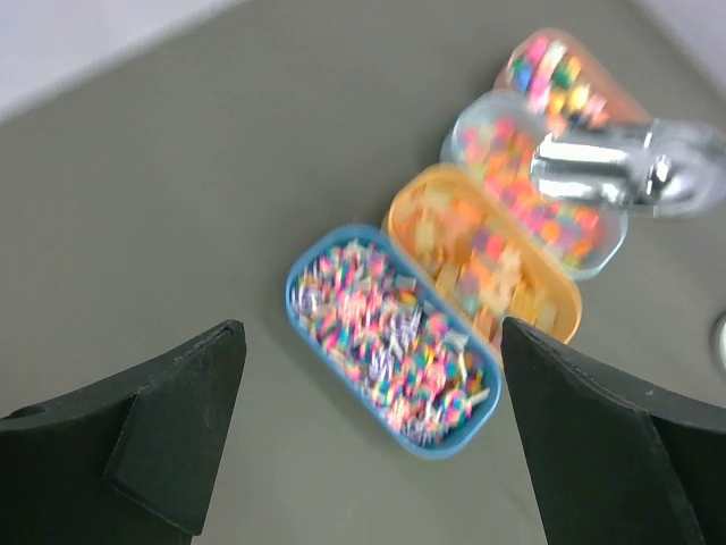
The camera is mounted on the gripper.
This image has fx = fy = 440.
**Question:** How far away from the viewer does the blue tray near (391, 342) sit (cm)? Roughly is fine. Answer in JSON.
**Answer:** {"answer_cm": 36}

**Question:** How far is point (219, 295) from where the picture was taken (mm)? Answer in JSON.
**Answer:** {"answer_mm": 362}

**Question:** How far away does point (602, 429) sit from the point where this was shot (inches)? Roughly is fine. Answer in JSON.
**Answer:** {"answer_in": 3}

